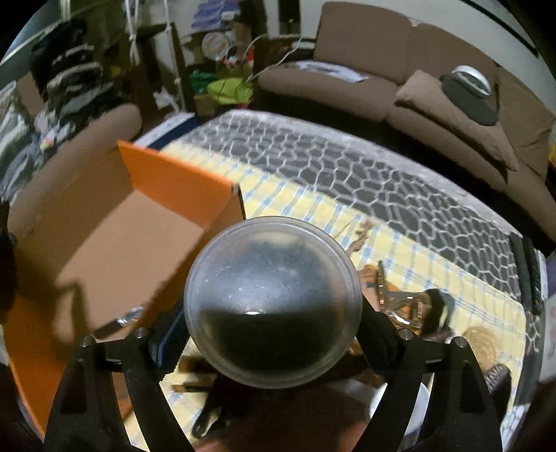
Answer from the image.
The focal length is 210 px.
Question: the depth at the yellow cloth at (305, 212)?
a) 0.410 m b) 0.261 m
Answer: b

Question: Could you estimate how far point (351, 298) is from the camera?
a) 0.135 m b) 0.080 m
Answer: b

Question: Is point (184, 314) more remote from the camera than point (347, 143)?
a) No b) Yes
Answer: a

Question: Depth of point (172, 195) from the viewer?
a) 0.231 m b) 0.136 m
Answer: a

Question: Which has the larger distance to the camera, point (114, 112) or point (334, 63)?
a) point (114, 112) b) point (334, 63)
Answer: b

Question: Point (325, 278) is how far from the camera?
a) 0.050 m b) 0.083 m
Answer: b

